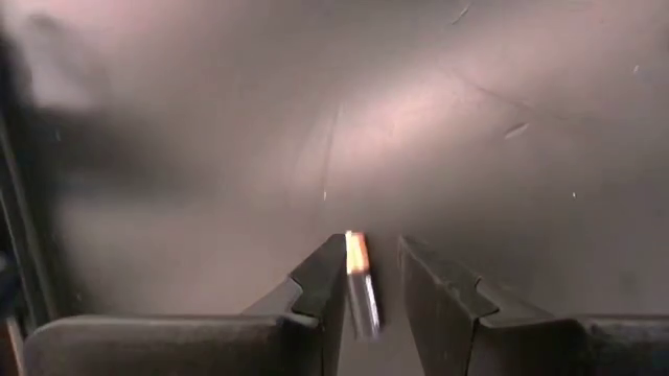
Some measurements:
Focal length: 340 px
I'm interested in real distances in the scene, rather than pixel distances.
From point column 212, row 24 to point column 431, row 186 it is 16.9 cm.
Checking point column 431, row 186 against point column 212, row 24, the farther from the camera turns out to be point column 212, row 24.
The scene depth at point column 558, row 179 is 15.3 cm.
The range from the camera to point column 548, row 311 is 15.2 cm.
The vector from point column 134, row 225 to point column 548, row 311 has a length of 24.6 cm.
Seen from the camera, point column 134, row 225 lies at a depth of 22.7 cm.
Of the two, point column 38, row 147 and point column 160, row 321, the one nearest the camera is point column 160, row 321.
